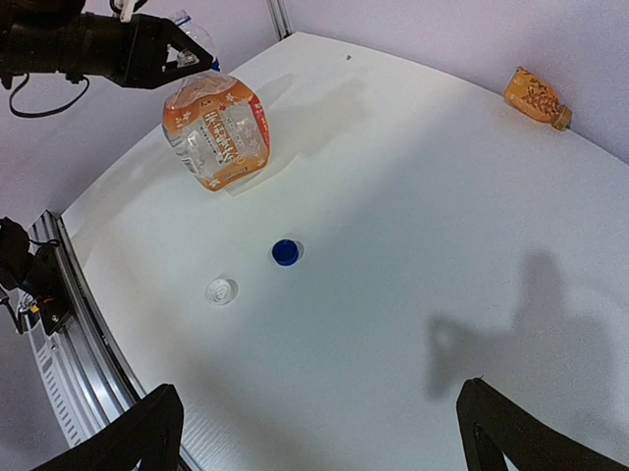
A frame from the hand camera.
With x growing to the right, is centre_x minus the small orange patterned bottle @ <527, 93>'s x less than zero? Answer: yes
If the photo were cut vertically halfway between the dark blue cap @ <285, 252> and the small orange patterned bottle @ <527, 93>, would the small orange patterned bottle @ <527, 93> be on the left or right piece? Answer: right
